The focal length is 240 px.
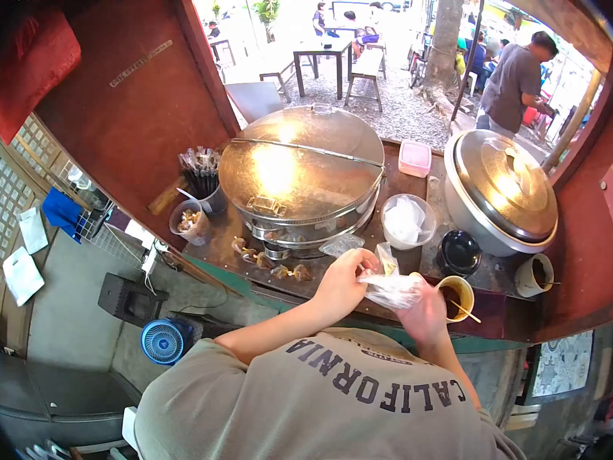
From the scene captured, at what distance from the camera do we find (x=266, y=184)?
122.4cm

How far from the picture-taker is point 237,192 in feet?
1.649

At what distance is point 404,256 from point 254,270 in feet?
1.353

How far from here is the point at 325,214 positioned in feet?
1.500

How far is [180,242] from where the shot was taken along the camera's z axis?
655 millimetres

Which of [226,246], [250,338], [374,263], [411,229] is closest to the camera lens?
[250,338]

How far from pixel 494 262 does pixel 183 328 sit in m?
1.329

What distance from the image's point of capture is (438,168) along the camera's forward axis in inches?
28.02

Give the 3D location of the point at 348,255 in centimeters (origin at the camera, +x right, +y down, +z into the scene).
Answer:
(6.5, 4.0, 35.9)

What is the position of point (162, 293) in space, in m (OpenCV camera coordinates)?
(-1.200, 0.514, 1.649)

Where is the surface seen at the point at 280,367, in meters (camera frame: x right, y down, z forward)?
(-0.028, 0.140, 0.210)

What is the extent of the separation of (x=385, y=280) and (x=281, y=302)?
34.4 cm

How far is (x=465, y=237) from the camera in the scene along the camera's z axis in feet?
1.681

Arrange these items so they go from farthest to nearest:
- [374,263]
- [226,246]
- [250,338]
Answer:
[226,246], [374,263], [250,338]

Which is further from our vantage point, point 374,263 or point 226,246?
point 226,246

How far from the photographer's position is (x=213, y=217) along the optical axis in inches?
29.53

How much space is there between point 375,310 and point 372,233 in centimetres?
21.3

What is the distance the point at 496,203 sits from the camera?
41.8 cm

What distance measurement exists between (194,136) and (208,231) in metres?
0.308

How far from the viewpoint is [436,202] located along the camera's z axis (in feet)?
2.117

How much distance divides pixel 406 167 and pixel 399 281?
473 millimetres

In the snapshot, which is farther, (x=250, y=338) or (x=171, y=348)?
(x=171, y=348)
